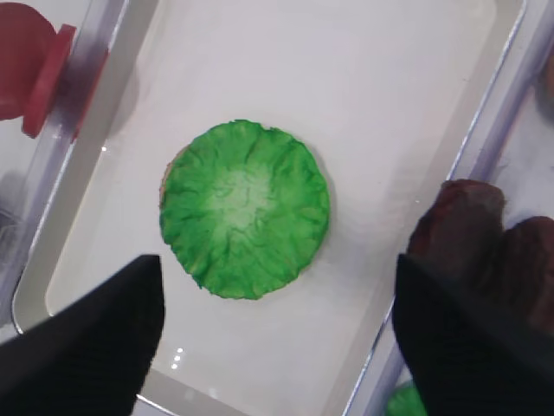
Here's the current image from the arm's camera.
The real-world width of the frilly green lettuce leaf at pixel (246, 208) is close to 4.7 inches.
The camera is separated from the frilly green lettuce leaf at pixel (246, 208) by 11.5 inches.
